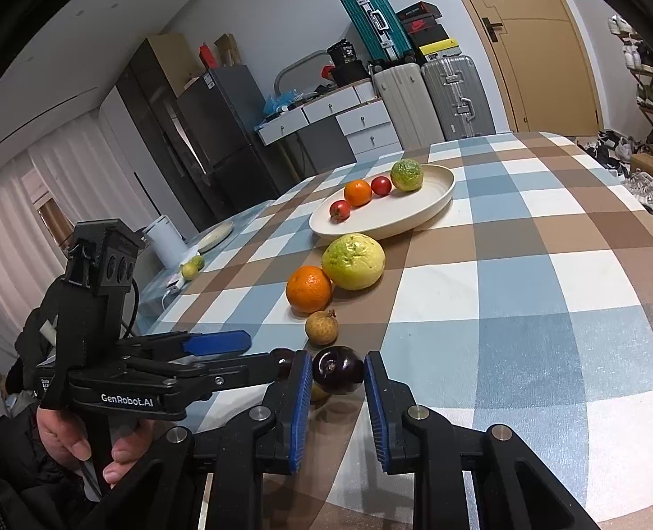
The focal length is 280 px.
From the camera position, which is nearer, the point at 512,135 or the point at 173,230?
the point at 512,135

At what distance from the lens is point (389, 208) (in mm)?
352

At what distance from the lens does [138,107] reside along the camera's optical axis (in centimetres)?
210.4

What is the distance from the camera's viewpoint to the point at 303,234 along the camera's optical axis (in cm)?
41.5

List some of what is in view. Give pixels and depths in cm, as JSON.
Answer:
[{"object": "dark purple fruit", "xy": [338, 369], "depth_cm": 11.3}, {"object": "bench", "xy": [527, 270], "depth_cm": 17.0}]

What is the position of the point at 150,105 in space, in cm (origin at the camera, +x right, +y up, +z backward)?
(-179.6, 169.0, -207.1)

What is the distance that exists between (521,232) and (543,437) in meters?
0.184

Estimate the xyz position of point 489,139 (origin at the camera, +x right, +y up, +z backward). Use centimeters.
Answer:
(33.6, 27.5, -46.6)

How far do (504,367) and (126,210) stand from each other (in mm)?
3808

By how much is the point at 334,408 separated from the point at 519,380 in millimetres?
112

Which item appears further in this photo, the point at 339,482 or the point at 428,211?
the point at 428,211

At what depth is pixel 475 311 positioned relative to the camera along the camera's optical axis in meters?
0.166

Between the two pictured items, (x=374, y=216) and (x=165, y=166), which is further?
(x=165, y=166)

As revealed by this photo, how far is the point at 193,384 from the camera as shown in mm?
120

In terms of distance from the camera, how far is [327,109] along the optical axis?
169.6 cm

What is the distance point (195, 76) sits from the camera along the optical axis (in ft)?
6.360

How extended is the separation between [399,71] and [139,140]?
276.7cm

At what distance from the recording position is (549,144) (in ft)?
1.128
